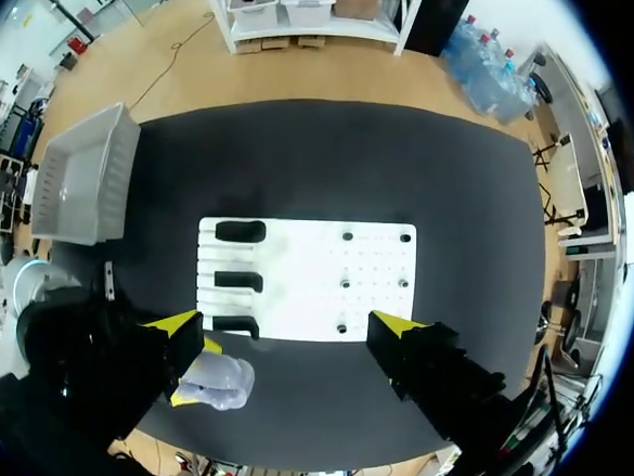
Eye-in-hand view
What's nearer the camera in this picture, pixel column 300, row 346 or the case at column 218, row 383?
The case at column 218, row 383.

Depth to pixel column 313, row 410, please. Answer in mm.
281 millimetres.

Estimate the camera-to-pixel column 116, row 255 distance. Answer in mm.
281 millimetres.

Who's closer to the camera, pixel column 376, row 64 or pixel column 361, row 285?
Pixel column 361, row 285.

